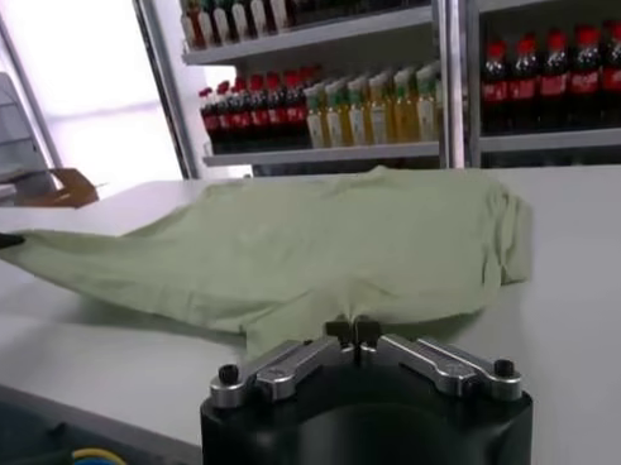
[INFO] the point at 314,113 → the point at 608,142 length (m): 0.83
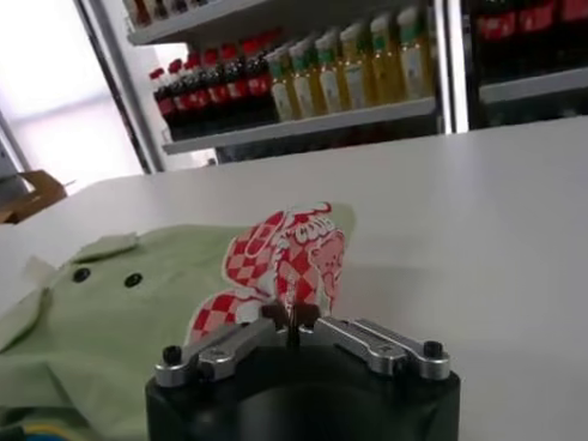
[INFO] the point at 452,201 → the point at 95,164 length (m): 2.56
